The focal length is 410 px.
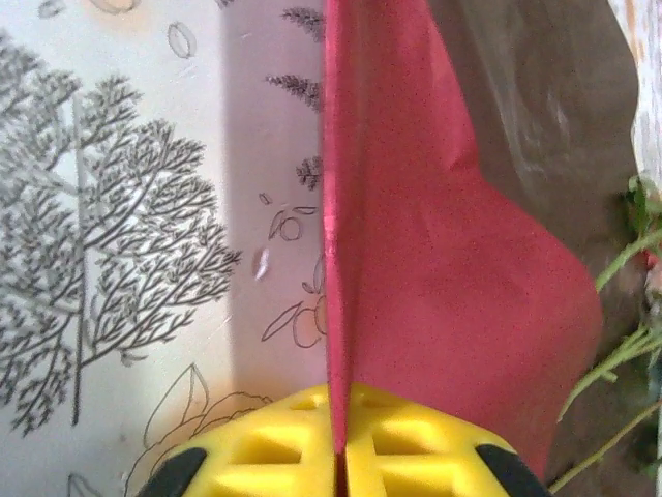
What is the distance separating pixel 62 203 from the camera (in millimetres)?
66

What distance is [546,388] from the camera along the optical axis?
180 millimetres

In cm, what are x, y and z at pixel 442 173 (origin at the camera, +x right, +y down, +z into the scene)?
(3.6, -2.5, 13.3)

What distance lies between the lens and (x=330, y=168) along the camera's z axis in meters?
0.099

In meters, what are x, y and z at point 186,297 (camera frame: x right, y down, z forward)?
(-0.029, 0.010, 0.080)

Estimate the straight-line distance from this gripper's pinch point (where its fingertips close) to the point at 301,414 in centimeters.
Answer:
2.2

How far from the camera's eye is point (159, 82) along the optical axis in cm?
7.8

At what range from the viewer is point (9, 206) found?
62 mm

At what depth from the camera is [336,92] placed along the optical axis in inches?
3.87

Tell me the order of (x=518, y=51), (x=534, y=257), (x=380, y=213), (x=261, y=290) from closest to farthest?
1. (x=261, y=290)
2. (x=380, y=213)
3. (x=534, y=257)
4. (x=518, y=51)

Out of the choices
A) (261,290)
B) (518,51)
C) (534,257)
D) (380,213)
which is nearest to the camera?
(261,290)

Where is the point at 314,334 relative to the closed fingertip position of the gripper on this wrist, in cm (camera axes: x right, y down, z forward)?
(-0.6, -1.4, 0.9)

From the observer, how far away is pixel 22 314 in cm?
6.2

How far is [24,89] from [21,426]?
0.053m

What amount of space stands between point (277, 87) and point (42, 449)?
0.278 feet

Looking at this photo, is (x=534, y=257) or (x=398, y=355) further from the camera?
(x=534, y=257)

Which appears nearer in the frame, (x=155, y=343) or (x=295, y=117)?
(x=155, y=343)

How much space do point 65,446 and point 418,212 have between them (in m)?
0.101

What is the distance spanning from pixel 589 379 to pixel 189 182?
271mm

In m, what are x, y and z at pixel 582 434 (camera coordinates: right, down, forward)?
(0.156, 0.116, 0.250)

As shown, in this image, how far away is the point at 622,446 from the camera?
301mm

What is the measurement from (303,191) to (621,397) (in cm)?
32.6

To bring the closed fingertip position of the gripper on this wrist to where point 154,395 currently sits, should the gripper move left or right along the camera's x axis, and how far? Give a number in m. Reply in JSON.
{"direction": "left", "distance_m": 0.035}

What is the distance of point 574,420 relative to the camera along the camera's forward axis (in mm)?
240

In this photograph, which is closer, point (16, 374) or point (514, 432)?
point (16, 374)

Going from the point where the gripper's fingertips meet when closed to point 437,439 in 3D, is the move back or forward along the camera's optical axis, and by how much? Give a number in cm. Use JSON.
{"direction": "back", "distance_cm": 2.6}
